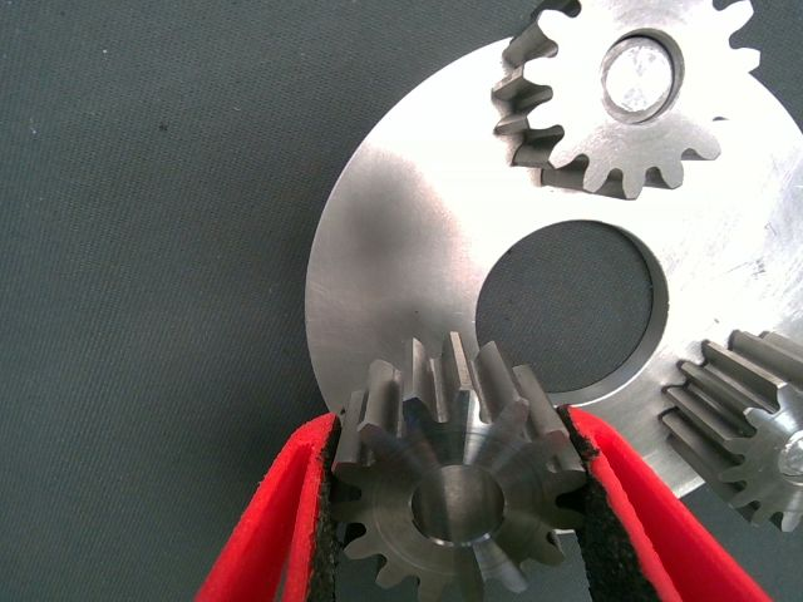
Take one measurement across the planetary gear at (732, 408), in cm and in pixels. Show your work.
Real size: about 4.2 cm
Edges: (732, 335), (732, 506)
Apparent size = 506 - 335 = 171 px
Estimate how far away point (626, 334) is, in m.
0.128
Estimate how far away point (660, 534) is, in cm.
6.7
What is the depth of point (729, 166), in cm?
11.0
